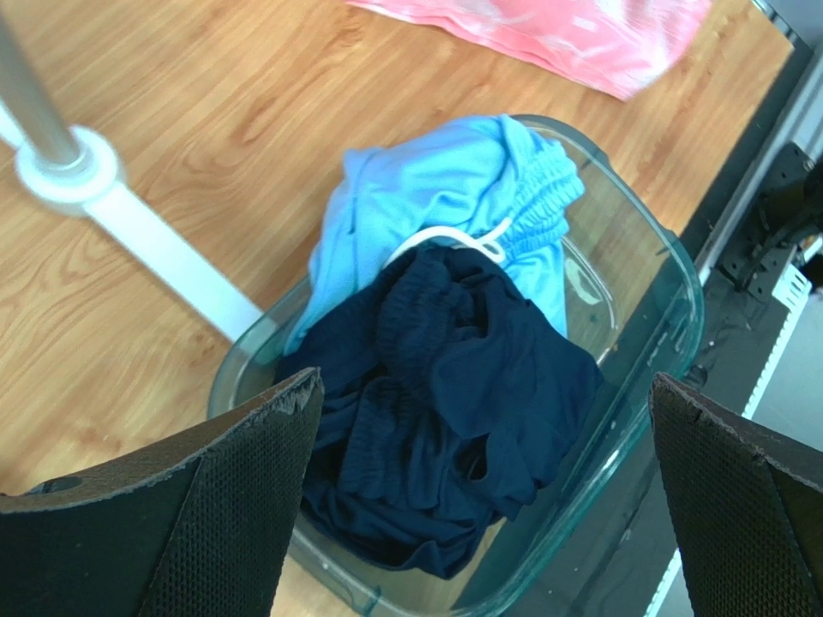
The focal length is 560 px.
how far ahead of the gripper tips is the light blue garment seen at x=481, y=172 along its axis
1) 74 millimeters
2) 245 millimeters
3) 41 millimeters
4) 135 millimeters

2

